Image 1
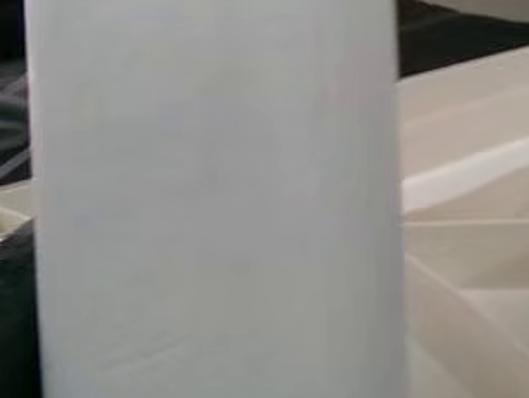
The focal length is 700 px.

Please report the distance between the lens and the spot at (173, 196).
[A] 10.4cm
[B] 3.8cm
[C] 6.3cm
C
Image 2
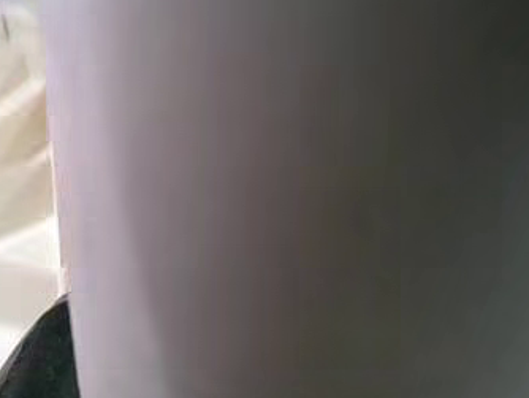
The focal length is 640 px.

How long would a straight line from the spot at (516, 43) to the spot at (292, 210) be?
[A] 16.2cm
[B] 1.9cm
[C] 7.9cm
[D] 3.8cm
B
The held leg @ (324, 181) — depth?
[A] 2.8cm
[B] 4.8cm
B
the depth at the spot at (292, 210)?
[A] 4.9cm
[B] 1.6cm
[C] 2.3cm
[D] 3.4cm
A
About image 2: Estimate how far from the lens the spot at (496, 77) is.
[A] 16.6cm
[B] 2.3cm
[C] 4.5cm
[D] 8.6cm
C
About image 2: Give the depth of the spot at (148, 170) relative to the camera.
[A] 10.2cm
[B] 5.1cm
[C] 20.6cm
B
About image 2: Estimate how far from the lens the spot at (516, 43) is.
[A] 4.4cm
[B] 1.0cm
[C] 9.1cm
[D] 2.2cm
A
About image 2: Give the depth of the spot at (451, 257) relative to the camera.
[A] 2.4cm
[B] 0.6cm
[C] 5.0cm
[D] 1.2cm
C
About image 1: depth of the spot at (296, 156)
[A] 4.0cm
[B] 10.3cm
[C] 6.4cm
C
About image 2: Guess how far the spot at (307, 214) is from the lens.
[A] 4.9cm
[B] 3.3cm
A
